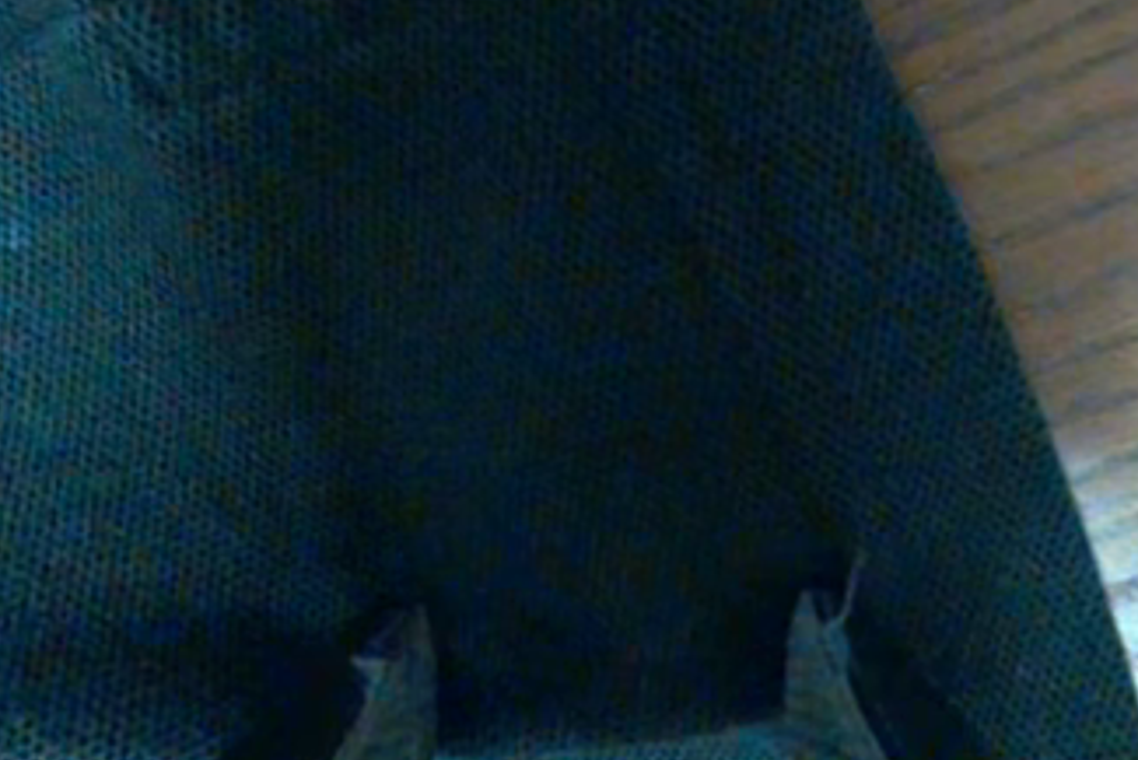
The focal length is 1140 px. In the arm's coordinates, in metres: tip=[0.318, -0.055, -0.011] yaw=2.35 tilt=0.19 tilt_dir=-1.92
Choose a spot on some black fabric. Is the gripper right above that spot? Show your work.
Black fabric: pixel (232, 232)
Where the gripper would land: (614, 678)
Gap right in the image ≈ -0.029 m
Gap up in the image ≈ 0.038 m
Image right, in the arm's axes = (cos(yaw), sin(yaw)) = (cos(2.35), sin(2.35)) = (-0.703, 0.711)
Image up, in the arm's axes = (-sin(yaw), cos(yaw)) = (-0.711, -0.703)
Move = gap right × image right + gap up × image up = -0.029 × (-0.703, 0.711) + 0.038 × (-0.711, -0.703) = (-0.007, -0.047) m
Target = tip + move = (0.318, -0.055) + (-0.007, -0.047) = (0.311, -0.102) m
Length of the move = √((-0.007)² + (-0.047)²) = 0.048 m
Lined up (within 0.02 m)? 0.048 ≥ 0.02, so no
